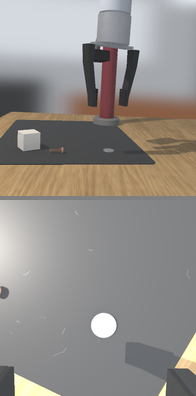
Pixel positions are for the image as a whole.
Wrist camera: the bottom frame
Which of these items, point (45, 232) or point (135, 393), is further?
point (135, 393)

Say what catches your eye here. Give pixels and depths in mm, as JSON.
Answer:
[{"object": "coin", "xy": [103, 324], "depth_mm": 195}]

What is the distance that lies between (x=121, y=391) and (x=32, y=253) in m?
0.157

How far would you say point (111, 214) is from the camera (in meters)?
0.185

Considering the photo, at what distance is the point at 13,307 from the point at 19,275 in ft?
0.101

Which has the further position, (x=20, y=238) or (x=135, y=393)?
(x=135, y=393)

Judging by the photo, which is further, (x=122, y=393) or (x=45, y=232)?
(x=122, y=393)

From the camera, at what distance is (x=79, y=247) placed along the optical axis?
0.617 feet

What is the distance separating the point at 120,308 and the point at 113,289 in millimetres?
19

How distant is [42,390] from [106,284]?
0.122m

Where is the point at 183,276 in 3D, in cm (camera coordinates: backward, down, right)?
(-19.3, -1.9, 7.8)

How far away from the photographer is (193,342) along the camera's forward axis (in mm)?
202

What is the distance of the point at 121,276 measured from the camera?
192 millimetres

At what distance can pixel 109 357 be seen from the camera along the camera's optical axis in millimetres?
201

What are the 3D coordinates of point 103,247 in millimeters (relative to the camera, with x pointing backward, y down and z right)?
(-188, -45, 5)

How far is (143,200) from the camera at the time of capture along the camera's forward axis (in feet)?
0.603

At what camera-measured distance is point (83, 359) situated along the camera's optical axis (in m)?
0.201

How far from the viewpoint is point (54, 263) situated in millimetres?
189
